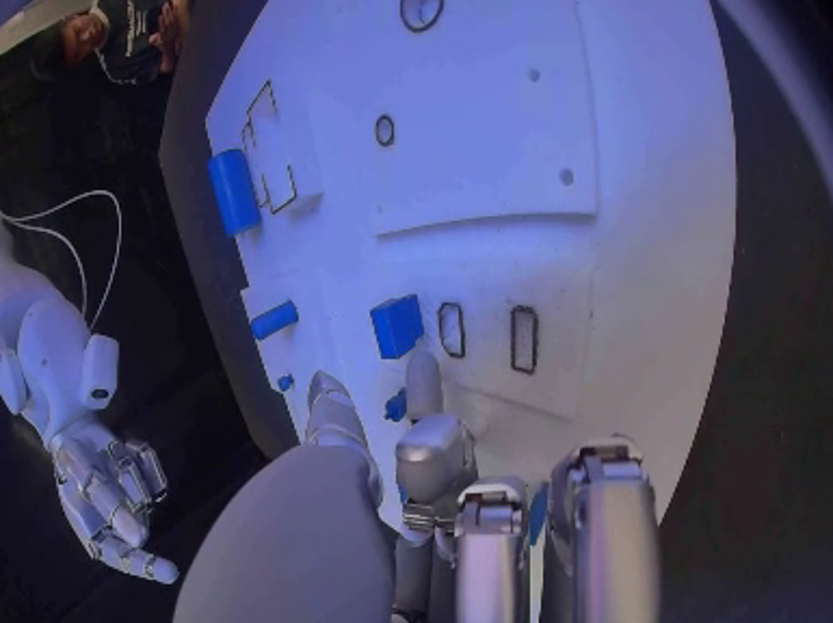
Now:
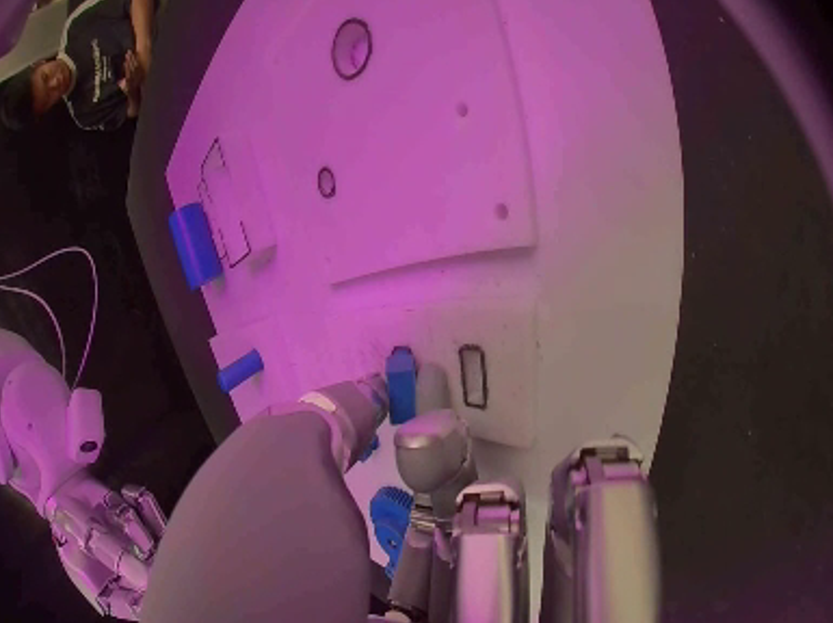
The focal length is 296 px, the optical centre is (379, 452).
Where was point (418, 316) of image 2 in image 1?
[471, 273]
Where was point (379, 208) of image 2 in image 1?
[440, 160]
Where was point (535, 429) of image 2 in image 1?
[580, 401]
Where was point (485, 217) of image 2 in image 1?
[549, 181]
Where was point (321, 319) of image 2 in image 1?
[365, 271]
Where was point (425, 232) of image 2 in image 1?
[486, 188]
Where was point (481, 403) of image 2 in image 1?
[529, 368]
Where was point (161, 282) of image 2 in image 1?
[192, 233]
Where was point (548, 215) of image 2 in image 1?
[610, 188]
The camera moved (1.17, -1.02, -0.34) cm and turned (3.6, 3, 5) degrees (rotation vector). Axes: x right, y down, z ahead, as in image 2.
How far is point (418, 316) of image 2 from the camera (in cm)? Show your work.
Same point in image 1: (471, 273)
Lens distortion: too large to triangulate
Estimated depth ~ 12.8 cm
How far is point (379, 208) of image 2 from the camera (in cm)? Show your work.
Same point in image 1: (440, 160)
Lens distortion: too large to triangulate
Estimated depth ~ 11.1 cm
